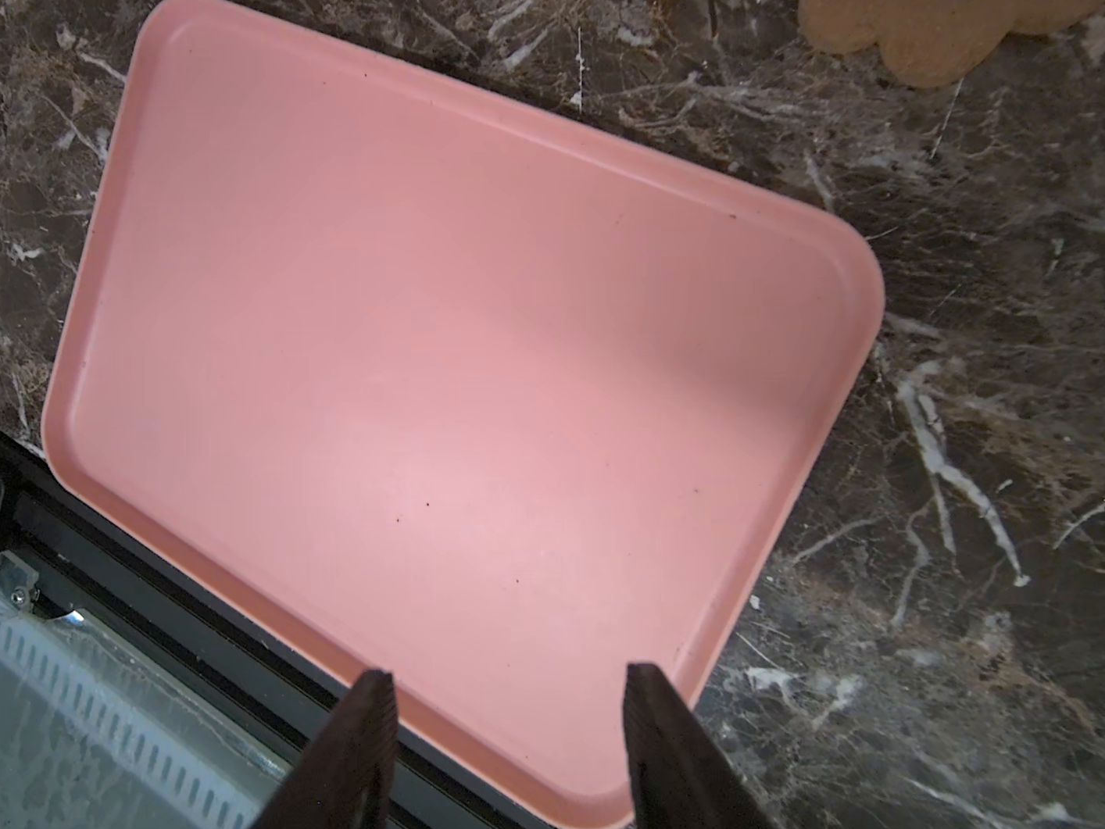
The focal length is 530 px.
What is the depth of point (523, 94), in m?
0.240
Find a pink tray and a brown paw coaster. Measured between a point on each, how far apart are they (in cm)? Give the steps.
Pink tray: at (461, 359), depth ≈ 25.1 cm
Brown paw coaster: at (935, 14), depth ≈ 19.1 cm
Offset in the image plane ≈ 21.2 cm
Depth offset = 25.1 - 19.1 = 6.0 cm
Straight-line distance = sqrt(offset in the image plane^2 + depth offset^2) = sqrt(21.2^2 + 6.0^2) = 22.0 cm
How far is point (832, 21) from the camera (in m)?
0.201
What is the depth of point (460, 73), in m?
0.248
